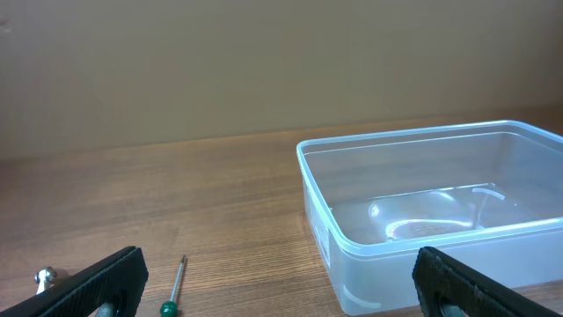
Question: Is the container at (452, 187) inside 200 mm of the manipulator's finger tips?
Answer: no

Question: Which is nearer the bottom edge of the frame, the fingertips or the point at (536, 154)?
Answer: the fingertips

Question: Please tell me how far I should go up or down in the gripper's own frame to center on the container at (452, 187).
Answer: 141 mm down

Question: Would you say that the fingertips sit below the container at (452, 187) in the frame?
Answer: yes

